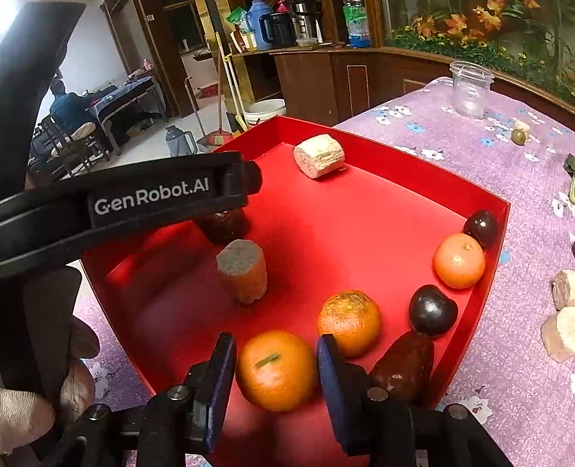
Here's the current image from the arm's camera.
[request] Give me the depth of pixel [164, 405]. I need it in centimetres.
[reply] 6.3 centimetres from the camera.
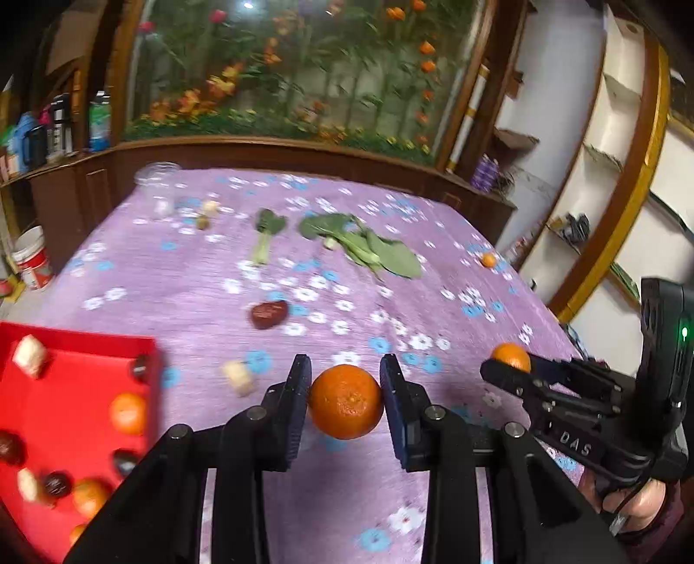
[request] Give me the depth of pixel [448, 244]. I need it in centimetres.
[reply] 54.6 centimetres from the camera.
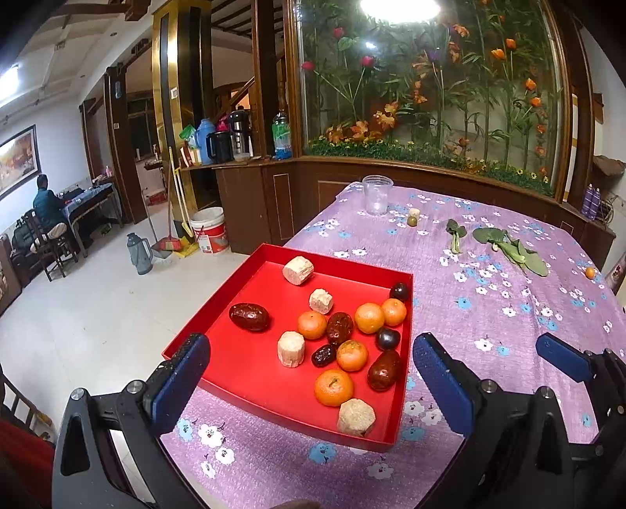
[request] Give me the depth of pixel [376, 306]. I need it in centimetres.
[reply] 26.4 centimetres from the camera.
